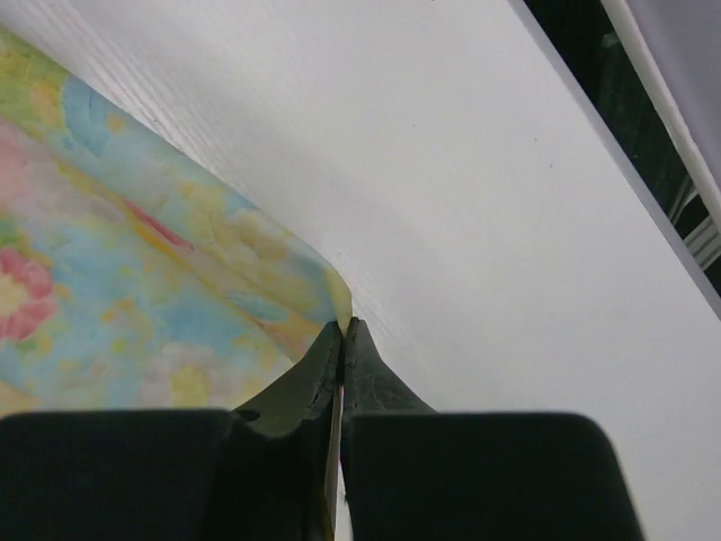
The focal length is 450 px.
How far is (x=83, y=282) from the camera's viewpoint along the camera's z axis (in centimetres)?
21.2

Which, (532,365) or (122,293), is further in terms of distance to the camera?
(532,365)

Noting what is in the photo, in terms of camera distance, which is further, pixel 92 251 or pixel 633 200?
pixel 633 200

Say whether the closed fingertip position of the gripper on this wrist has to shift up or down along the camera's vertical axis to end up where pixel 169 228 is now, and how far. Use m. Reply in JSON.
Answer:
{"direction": "up", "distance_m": 0.041}

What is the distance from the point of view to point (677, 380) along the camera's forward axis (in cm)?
30.3

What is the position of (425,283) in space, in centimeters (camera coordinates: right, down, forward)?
(3.5, 0.5, 25.2)

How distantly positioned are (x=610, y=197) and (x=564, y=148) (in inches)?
1.78

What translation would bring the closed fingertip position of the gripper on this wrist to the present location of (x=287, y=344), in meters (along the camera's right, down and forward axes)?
(-0.033, 0.017, 0.081)

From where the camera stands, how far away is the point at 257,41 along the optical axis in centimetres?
21.9

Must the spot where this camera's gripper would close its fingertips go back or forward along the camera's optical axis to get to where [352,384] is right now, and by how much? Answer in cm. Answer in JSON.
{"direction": "back", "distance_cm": 5.8}

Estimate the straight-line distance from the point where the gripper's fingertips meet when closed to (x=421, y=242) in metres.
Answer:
0.113

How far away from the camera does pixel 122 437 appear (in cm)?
3.3

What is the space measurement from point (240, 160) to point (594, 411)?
26.8 cm

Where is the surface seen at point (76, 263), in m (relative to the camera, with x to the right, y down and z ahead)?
(-0.136, -0.005, 0.210)

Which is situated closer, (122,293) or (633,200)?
(122,293)

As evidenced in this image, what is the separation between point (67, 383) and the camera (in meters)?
0.216

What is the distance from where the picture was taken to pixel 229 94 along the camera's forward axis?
0.717ft

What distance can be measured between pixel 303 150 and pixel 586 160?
0.171 meters

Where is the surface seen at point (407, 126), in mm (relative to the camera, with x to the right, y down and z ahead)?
(24, -80, 241)

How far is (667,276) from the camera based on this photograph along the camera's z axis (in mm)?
294

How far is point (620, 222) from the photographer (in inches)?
11.02

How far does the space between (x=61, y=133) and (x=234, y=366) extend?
0.444 ft

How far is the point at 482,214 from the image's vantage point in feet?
0.841

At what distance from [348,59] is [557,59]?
0.416 feet

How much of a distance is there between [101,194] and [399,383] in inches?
7.25
